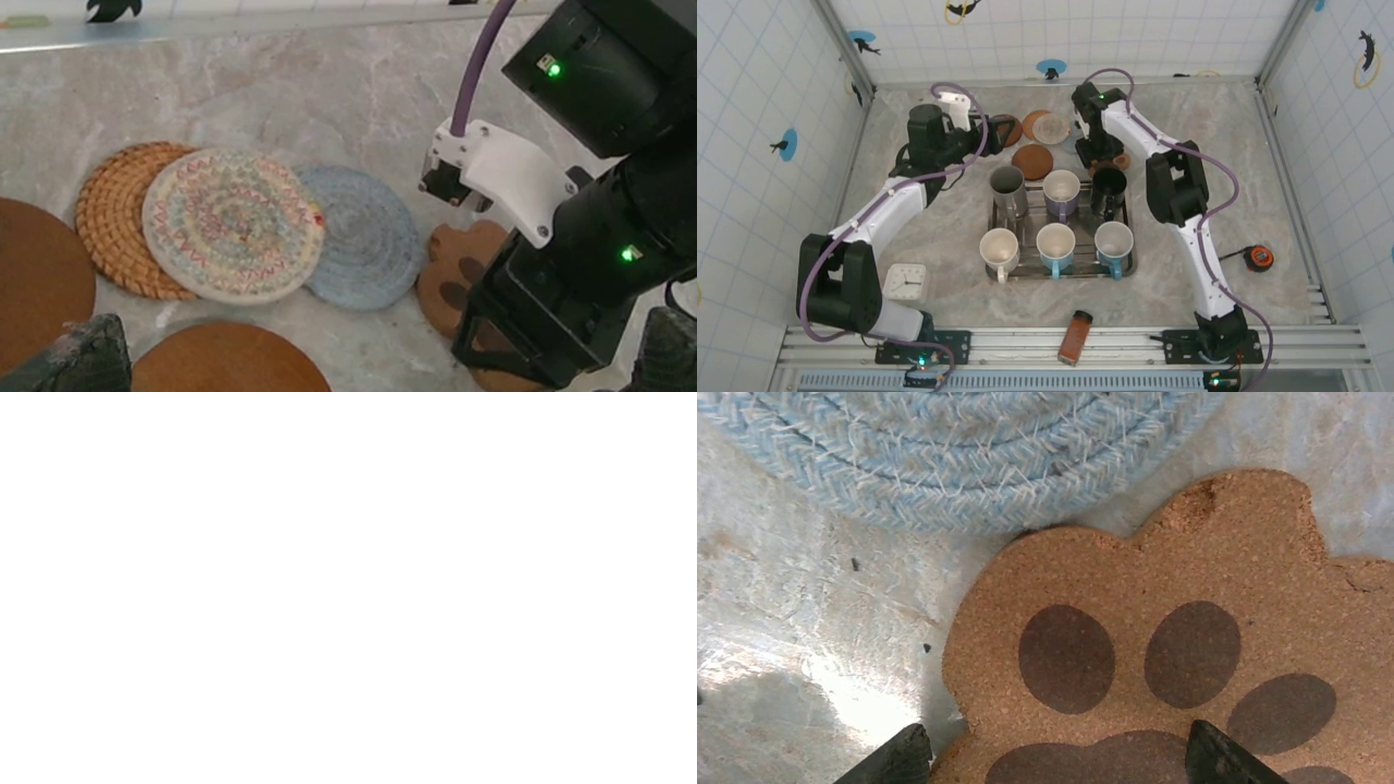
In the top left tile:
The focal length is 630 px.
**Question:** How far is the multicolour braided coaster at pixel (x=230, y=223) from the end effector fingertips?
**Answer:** 28.1cm

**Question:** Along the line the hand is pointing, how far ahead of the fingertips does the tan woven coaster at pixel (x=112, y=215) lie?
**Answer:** 21.4cm

